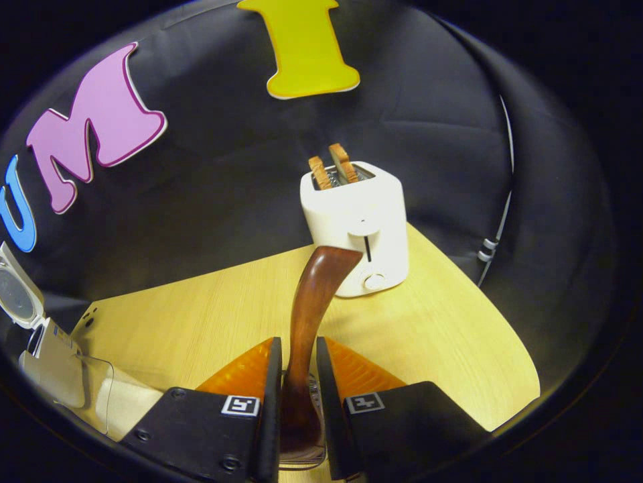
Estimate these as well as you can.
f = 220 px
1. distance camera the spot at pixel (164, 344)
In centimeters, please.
That's 25.8 cm.
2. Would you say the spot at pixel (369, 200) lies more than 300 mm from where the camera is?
Nope.
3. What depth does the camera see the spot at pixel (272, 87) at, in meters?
Maybe 0.235 m.
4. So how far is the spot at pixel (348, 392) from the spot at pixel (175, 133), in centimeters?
The distance is about 37.7 cm.
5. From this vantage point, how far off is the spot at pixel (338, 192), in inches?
8.9 in.
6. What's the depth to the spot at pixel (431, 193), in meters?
The depth is 0.388 m.
